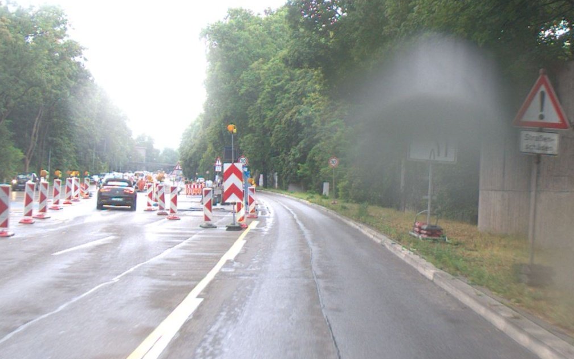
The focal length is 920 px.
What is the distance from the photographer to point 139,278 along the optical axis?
1440 cm

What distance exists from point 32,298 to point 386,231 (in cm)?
1586

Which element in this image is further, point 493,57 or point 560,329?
point 493,57

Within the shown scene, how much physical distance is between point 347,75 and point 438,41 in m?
25.9

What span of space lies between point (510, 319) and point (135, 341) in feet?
12.9

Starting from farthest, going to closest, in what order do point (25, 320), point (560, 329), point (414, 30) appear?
1. point (414, 30)
2. point (25, 320)
3. point (560, 329)

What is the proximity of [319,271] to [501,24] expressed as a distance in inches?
356

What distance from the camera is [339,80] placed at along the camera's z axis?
47.9 metres

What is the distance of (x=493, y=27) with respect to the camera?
2217 centimetres

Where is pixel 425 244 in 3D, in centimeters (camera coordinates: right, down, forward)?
(291, 131, 1924)

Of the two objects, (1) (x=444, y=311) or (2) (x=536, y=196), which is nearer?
(1) (x=444, y=311)

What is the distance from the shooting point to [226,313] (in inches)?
421

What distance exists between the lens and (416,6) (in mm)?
26459

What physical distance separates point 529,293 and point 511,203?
15389 millimetres

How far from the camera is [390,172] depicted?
195 ft

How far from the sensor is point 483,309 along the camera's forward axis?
10998 mm

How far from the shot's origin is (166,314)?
1061 cm

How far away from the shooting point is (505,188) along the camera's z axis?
85.9ft

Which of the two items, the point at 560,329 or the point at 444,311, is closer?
the point at 560,329

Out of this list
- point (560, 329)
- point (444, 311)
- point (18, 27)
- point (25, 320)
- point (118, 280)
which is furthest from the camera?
point (18, 27)

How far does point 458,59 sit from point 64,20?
6181 centimetres

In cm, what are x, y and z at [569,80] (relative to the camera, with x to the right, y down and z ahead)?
(677, -225, 2171)

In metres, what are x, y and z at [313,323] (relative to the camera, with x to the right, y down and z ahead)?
(0.29, 1.49, 9.99)
